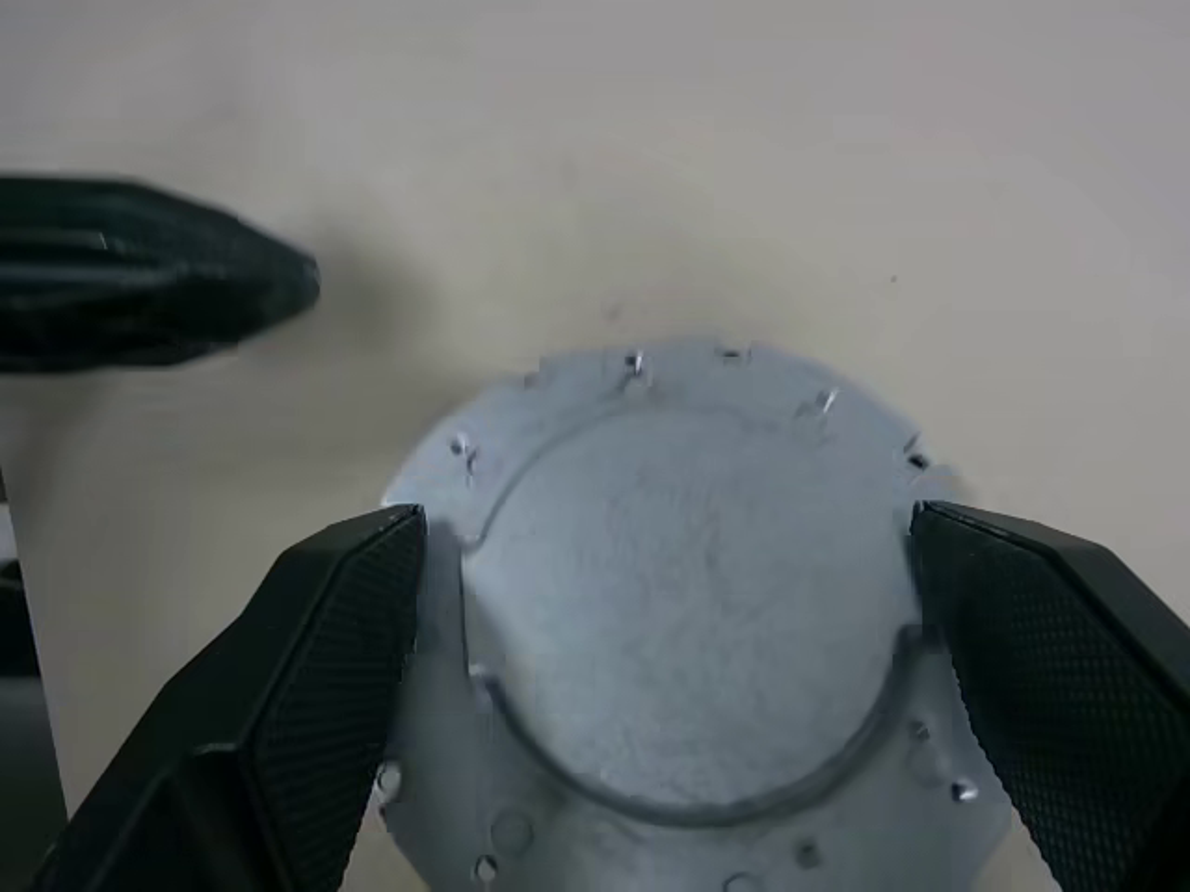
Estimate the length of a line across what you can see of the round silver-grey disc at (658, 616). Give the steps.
Real size: about 6.3 cm
Edge pixels: (421, 616), (919, 616)
Size in the image = 919 - 421 = 498 px
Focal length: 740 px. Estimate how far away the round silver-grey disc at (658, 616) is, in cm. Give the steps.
Depth = focal length * real size / size in the image = 740 * 6.3 / 498 = 9.4 cm
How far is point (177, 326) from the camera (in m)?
0.143
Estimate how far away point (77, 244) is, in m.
0.126
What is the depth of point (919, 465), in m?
0.105
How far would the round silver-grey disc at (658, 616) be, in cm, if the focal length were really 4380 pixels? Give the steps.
Depth = focal length * real size / size in the image = 4380 * 6.3 / 498 = 55.4 cm
